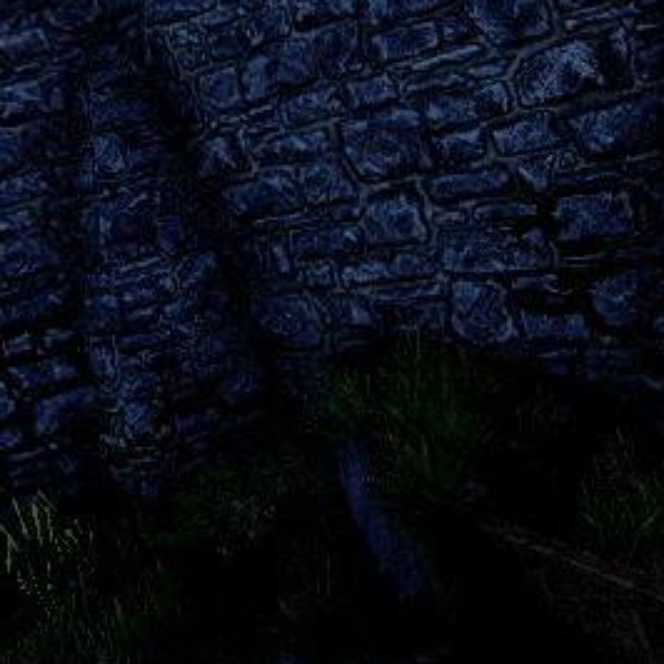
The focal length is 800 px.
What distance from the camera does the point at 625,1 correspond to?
263 inches

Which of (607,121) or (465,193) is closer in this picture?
(607,121)

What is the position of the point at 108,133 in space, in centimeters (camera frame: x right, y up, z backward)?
(-298, 270, -1049)

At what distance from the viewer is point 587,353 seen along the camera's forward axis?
27.7 ft

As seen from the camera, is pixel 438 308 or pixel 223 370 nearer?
pixel 438 308

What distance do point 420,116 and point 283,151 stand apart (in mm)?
2054

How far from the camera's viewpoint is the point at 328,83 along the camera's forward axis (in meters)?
8.90

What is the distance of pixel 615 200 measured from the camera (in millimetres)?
7562

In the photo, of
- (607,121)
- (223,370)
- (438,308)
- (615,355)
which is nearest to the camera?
(607,121)

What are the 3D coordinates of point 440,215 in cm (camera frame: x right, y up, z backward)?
(122, 133, -878)

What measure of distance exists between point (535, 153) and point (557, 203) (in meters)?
0.55

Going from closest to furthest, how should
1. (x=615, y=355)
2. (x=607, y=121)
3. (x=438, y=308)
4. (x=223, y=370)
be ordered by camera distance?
(x=607, y=121), (x=615, y=355), (x=438, y=308), (x=223, y=370)

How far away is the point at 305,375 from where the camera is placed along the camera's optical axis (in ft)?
36.4

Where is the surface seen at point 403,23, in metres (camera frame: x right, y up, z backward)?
(0.77, 3.29, -8.02)

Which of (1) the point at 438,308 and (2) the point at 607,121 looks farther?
(1) the point at 438,308

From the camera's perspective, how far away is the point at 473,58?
7.75 meters

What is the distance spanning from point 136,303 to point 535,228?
5.22m

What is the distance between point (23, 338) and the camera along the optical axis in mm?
11679

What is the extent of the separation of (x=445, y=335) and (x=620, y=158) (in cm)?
302

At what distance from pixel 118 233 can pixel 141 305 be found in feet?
3.25

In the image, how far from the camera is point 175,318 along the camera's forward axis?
10529mm

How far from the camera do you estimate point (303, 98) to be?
919cm

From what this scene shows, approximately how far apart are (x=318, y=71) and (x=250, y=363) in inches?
160
